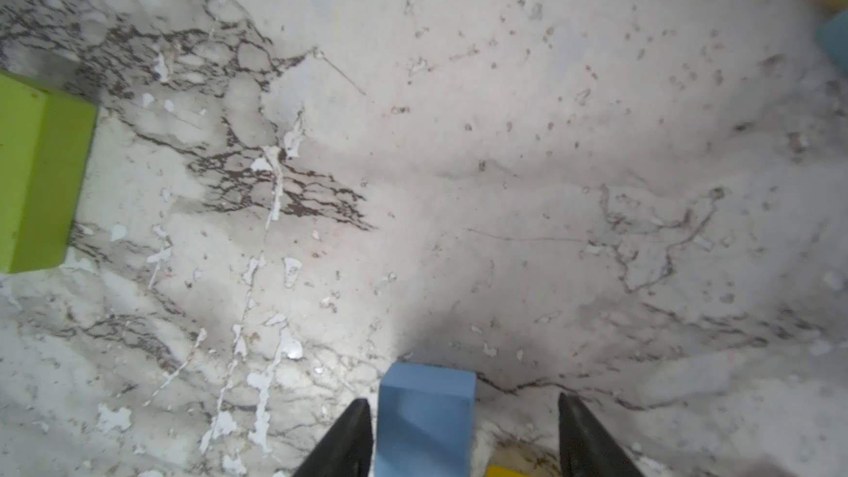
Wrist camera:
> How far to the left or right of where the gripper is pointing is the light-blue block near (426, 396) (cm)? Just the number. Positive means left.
+0.9
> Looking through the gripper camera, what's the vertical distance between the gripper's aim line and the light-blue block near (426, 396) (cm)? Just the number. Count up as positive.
+0.6
